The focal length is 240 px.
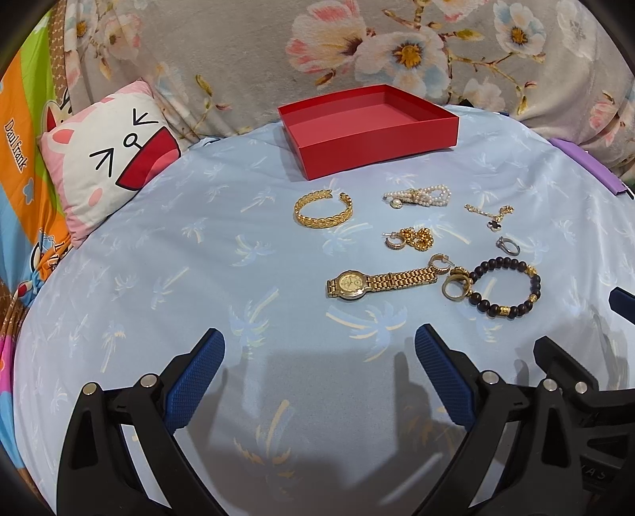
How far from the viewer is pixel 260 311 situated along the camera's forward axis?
16.7cm

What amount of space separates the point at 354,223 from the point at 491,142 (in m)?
0.333

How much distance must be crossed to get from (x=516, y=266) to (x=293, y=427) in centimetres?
19.7

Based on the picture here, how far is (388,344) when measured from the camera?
135 millimetres

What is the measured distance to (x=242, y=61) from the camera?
39.9cm

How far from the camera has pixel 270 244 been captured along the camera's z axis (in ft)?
0.723

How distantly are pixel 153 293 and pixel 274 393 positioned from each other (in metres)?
0.158

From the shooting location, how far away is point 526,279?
14.1 centimetres

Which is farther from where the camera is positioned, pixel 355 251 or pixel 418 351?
pixel 355 251

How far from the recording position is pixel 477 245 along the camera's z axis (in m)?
0.177

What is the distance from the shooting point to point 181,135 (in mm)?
552

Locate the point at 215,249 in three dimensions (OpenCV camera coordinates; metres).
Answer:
(-0.101, -0.009, 0.228)

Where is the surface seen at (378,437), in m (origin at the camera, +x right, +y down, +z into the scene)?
(0.030, 0.091, 0.096)

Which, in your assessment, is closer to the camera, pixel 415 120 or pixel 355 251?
pixel 355 251

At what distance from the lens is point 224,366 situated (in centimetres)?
13.8

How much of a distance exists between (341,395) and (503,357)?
103 mm

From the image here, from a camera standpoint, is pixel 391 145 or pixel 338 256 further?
pixel 391 145

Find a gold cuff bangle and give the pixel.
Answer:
(324, 208)
